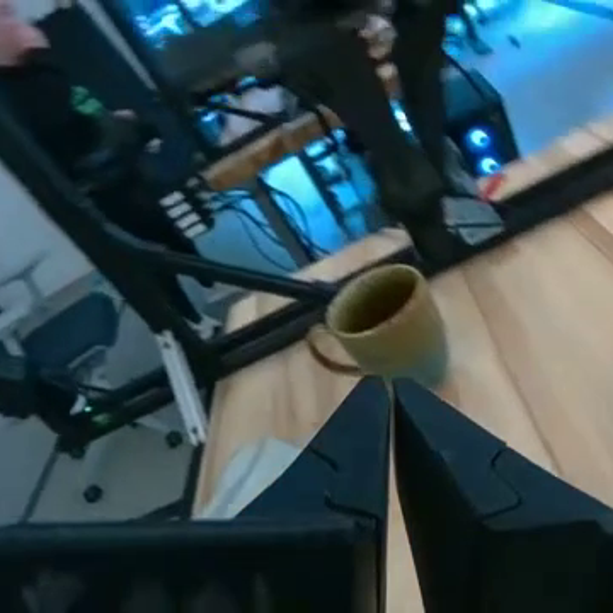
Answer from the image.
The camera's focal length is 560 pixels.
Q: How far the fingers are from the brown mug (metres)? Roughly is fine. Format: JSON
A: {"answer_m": 0.42}
